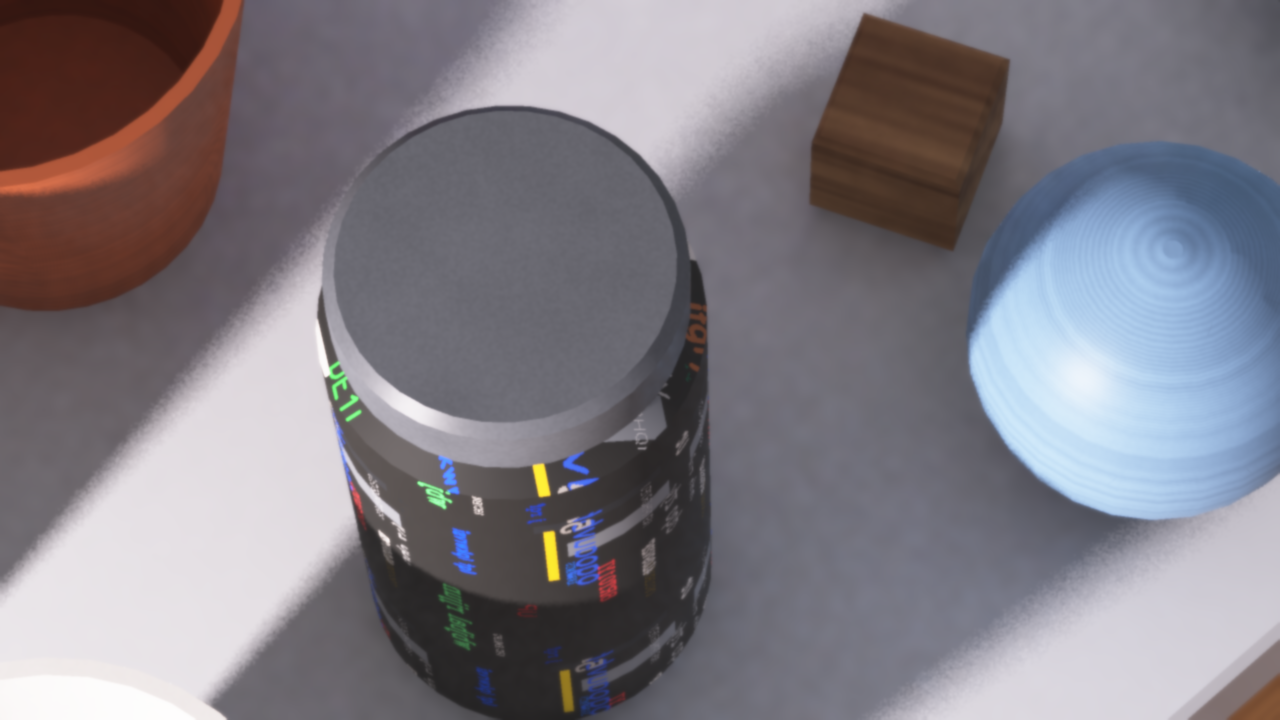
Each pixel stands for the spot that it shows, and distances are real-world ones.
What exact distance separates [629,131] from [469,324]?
16.7cm

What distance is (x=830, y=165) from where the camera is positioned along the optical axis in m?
0.79

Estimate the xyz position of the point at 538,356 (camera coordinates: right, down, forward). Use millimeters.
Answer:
(-15, -1, 656)

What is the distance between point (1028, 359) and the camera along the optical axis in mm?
742

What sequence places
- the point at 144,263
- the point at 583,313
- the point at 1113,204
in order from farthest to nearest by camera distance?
the point at 144,263
the point at 1113,204
the point at 583,313

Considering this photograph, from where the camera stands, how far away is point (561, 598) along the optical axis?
0.71 metres

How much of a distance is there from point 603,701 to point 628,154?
0.13 meters

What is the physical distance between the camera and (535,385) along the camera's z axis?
25.75 inches

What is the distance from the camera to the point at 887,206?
0.80m

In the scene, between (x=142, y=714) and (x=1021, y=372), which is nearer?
(x=142, y=714)

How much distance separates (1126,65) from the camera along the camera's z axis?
823mm

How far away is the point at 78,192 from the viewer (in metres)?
0.74

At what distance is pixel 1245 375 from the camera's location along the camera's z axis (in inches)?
28.89

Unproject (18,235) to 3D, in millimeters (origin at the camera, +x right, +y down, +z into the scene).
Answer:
(-109, -22, 757)

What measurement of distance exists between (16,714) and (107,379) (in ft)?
0.39

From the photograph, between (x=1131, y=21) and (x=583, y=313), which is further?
(x=1131, y=21)

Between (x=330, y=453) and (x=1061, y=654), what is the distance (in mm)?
138

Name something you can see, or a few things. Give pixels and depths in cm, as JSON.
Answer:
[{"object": "cube", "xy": [908, 131], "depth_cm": 78.6}, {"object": "jar", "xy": [522, 409], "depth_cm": 65.3}]
